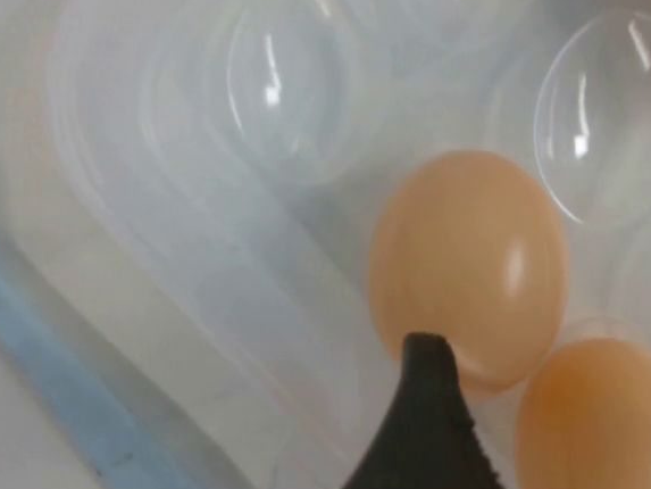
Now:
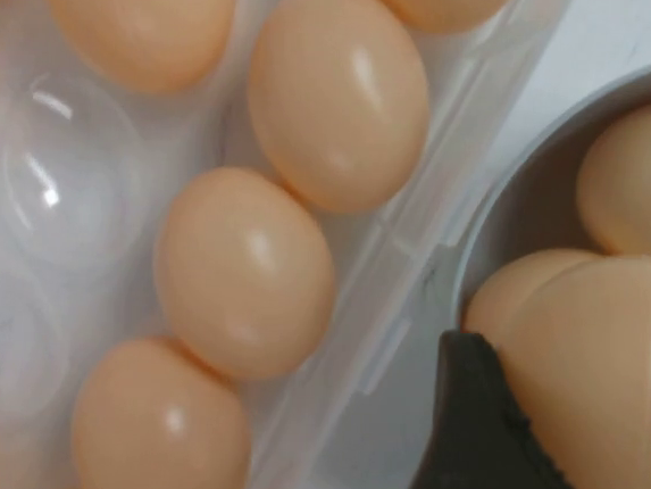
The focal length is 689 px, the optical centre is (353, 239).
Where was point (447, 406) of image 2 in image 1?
on the gripper
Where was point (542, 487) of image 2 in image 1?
on the gripper
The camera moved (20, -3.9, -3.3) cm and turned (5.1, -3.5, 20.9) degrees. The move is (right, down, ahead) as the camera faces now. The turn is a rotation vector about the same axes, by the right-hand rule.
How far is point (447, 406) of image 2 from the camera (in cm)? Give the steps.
In image 1: it moves with the camera, so can't triangulate
Depth ≈ 8.7 cm
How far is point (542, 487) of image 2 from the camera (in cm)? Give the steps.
In image 1: it moves with the camera, so can't triangulate
Depth ≈ 6.7 cm
